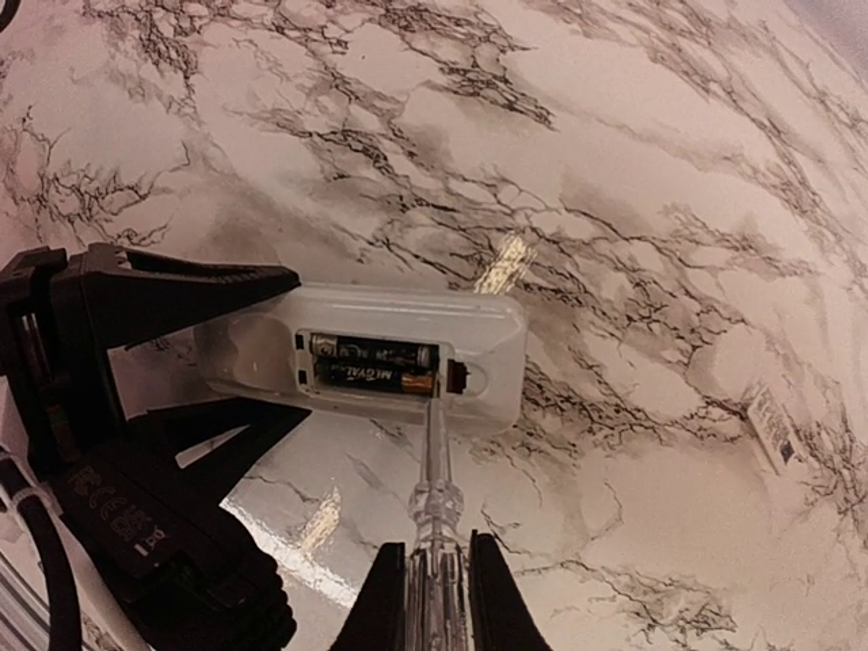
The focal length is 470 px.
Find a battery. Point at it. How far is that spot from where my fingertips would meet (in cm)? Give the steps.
Where the fingertips would meet: at (434, 556), depth ≈ 9.4 cm
Battery: at (335, 346), depth ≈ 15.9 cm
Forward = object depth - fingertip depth = 15.9 - 9.4 = 6.5 cm
Right of the fingertips ≈ -3.2 cm
Down from the fingertips ≈ -4.3 cm
Total distance = √(forward² + right² + down²) = √(6.5² + (-3.2)² + (-4.3)²) = 8.4 cm
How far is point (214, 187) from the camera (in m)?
0.212
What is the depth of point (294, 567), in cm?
18.7
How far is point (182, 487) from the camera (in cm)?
7.5
